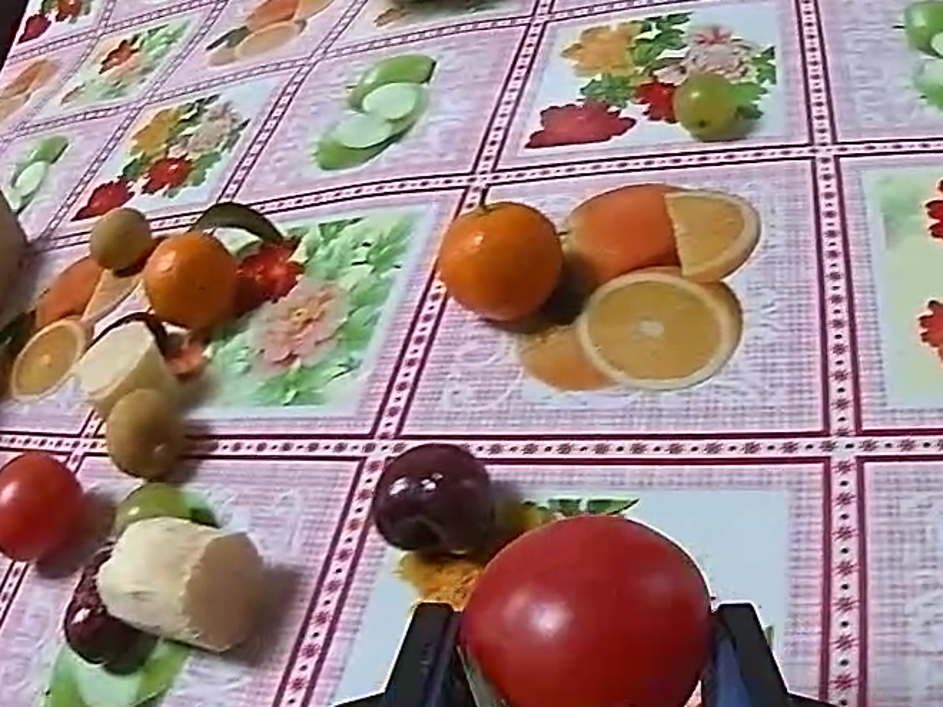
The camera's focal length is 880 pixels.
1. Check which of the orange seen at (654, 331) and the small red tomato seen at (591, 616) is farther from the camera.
orange
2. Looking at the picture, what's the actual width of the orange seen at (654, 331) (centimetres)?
4.6
